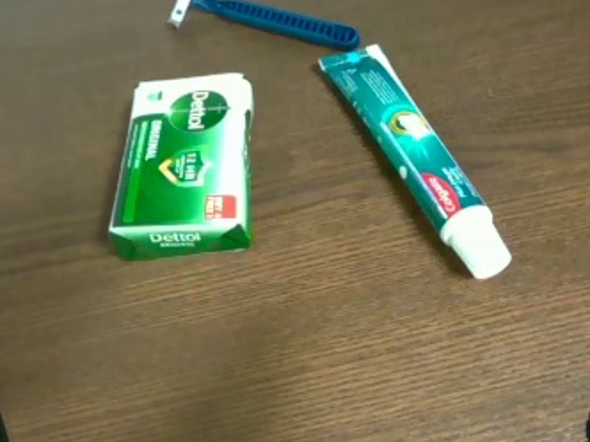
Query: Using pixel coordinates with the origin at the top-left corner, does the toothpaste tube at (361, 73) have a smaller x value than the green packet at (183, 178)?
A) no
B) yes
Result: A
Query: In a mirror-image copy of the picture, is the toothpaste tube farther left than the green packet at (183, 178)?
A) yes
B) no
Result: A
